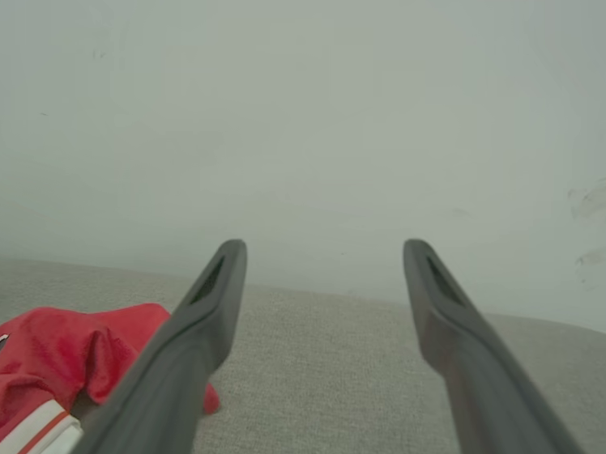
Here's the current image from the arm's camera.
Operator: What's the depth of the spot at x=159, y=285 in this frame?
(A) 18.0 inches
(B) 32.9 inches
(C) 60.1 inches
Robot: A
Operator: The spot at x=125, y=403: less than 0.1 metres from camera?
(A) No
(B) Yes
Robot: B
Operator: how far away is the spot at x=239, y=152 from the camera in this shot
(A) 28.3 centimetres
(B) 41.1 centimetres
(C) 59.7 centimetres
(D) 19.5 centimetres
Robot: C
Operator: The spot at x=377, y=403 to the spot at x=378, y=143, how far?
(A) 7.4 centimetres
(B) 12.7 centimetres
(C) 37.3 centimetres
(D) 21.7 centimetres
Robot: C
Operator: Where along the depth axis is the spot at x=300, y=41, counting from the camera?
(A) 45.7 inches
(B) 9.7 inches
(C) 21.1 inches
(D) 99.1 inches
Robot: C
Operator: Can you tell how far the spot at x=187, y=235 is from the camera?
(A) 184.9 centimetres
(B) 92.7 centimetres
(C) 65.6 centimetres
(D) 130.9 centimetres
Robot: C
